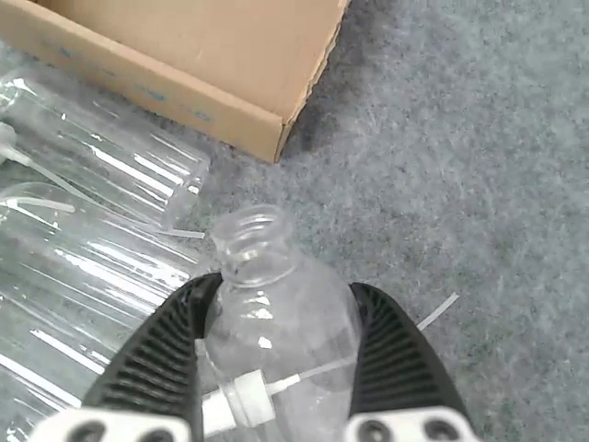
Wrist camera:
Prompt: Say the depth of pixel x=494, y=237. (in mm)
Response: 227 millimeters

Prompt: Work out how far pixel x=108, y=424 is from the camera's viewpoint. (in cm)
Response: 7.4 centimeters

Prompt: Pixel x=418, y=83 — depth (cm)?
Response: 23.9 centimeters

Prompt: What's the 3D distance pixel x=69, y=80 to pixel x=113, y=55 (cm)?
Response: 6.4 centimeters

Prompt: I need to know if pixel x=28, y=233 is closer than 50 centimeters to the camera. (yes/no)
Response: yes

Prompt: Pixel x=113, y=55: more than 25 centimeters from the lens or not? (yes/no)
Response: no

